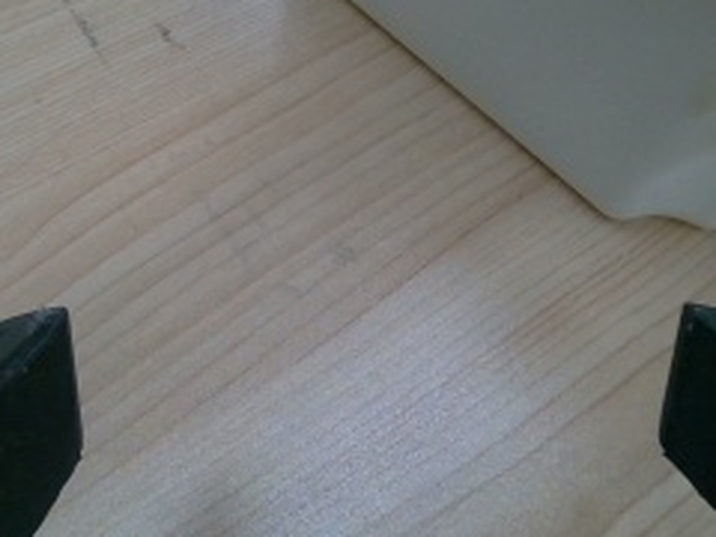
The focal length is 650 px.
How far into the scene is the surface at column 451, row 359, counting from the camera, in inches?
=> 5.9 in, roughly.
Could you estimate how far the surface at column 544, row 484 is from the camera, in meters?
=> Somewhere near 0.135 m.
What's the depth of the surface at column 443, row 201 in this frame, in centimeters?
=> It's roughly 17.3 cm from the lens.
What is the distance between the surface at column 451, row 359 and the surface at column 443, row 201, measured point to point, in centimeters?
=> Somewhere around 4.4 cm.
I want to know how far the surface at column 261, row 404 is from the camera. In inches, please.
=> 5.7 in.
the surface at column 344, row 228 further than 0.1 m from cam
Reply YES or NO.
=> YES
